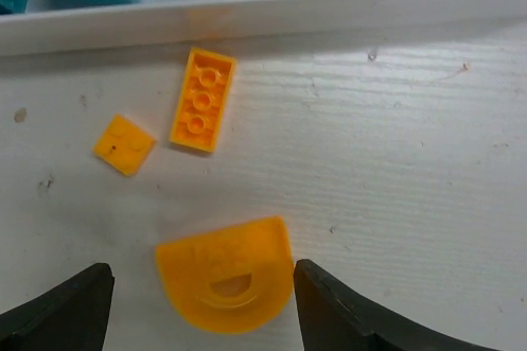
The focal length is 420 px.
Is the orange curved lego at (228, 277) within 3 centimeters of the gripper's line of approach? yes
